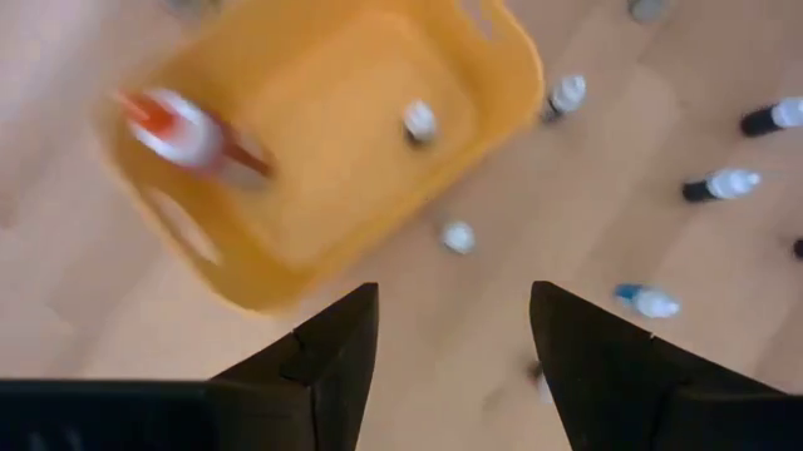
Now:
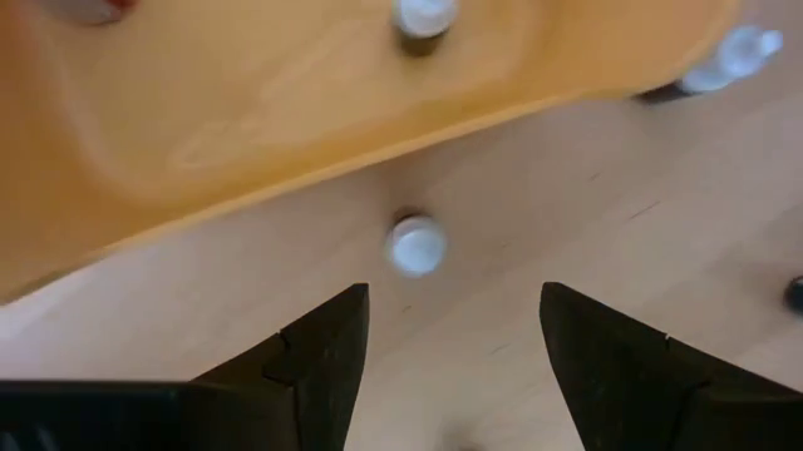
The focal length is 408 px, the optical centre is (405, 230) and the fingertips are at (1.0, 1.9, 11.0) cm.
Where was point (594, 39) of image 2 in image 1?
[502, 111]
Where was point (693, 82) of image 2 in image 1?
[560, 109]
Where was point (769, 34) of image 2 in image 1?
[577, 76]
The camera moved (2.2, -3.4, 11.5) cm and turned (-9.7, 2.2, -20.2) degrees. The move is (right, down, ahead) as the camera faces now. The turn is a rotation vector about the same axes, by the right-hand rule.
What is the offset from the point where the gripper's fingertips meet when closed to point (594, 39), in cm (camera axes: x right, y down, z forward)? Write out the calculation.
In image 1: (502, 111)
Lens distortion: small
Without the rotation = (502, 111) rotated by (9.7, -2.2, 20.2) degrees = (540, 76)
Shift in x = 540 − 594 = -54 px
Pixels from centre = 540 − 405 = 135 px
Depth = (focal length × move right − pixels from centre × move ahead) ÷ shift = (408 × 2.2 − 135 × 11.5) ÷ (-54) = (897.6 − 1552.5) ÷ (-54) = -654.9 ÷ (-54) = 12.1 cm
Right of the camera = (x − centre x) × depth ÷ focal length = (594 − 405) × 12.1 ÷ 408 = 5.6 cm
Down from the camera = (y − centre y) × depth ÷ focal length = (39 − 230) × 12.1 ÷ 408 = -5.7 cm
Offset = (right, down, depth) − fingertips = (5.6, -5.7, 12.1) − (1.0, 1.9, 11.0) = (4.6, -7.6, 1.1) cm
Between the fingers? no
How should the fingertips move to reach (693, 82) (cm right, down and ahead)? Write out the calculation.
In image 1: (560, 109)
Lens distortion: small
Without the rotation = (560, 109) rotated by (9.7, -2.2, 20.2) degrees = (596, 96)
Shift in x = 596 − 693 = -97 px
Pixels from centre = 596 − 405 = 191 px
Depth = (focal length × move right − pixels from centre × move ahead) ÷ shift = (408 × 2.2 − 191 × 11.5) ÷ (-97) = (897.6 − 2196.5) ÷ (-97) = -1298.9 ÷ (-97) = 13.4 cm
Right of the camera = (x − centre x) × depth ÷ focal length = (693 − 405) × 13.4 ÷ 408 = 9.5 cm
Down from the camera = (y − centre y) × depth ÷ focal length = (82 − 230) × 13.4 ÷ 408 = -4.9 cm
Offset = (right, down, depth) − fingertips = (9.5, -4.9, 13.4) − (1.0, 1.9, 11.0) = (8.5, -6.8, 2.4) cm
Between the fingers? no
